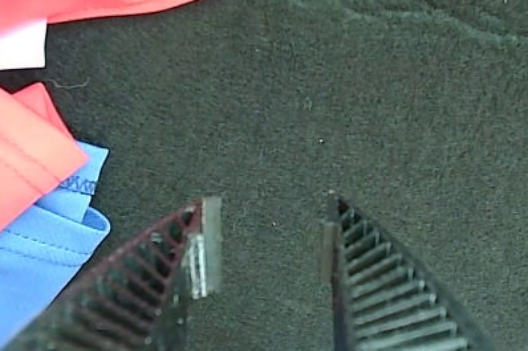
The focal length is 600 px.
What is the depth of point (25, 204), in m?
0.189
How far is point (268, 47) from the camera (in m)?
0.211
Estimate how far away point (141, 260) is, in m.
0.110
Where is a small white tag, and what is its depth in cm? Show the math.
Position in the image: (19, 45)
Edge pixels: (19, 25), (19, 68)
Apparent span = 68 − 25 = 43 px
Real span ≈ 1.4 cm
Distance = focal length × real span ÷ apparent span = 600 × 1.4 ÷ 43 = 19.5 cm
